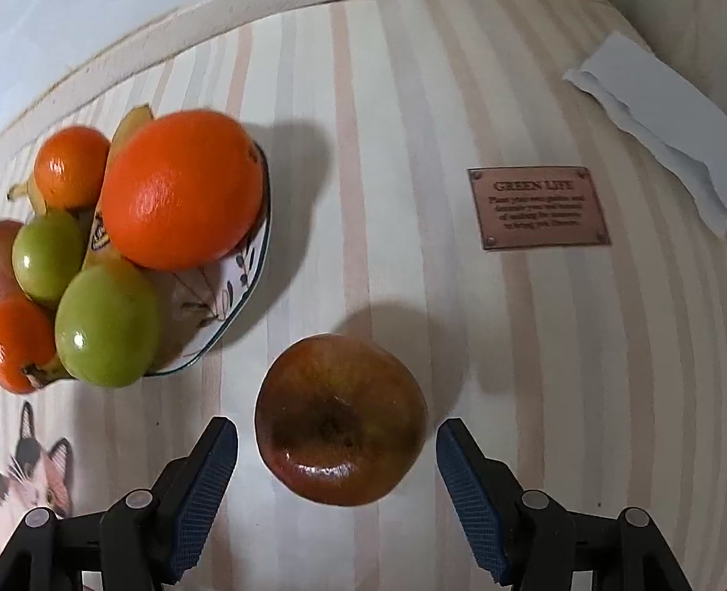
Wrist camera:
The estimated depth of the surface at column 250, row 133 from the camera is 230 mm.
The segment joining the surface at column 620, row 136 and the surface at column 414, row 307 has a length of 178 mm.
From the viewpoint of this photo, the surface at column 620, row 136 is 183 mm away.
